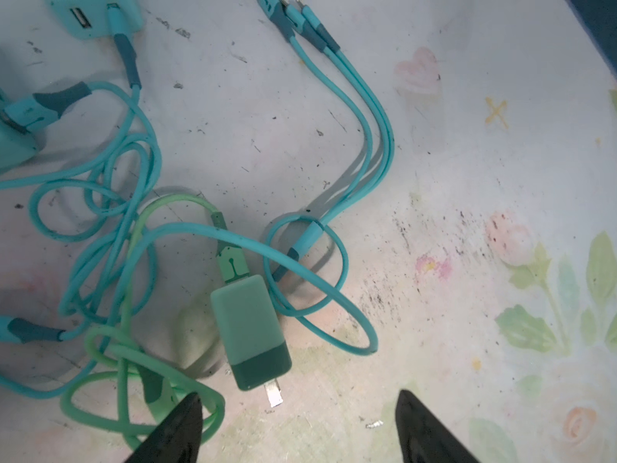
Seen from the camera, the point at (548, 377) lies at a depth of 18.9 centimetres.
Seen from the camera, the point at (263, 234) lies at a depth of 16.0 centimetres.
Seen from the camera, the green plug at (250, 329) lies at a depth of 11.3 centimetres.
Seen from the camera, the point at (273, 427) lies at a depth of 14.6 centimetres.
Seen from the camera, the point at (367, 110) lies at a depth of 18.7 centimetres.
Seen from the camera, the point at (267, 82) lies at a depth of 17.4 centimetres.
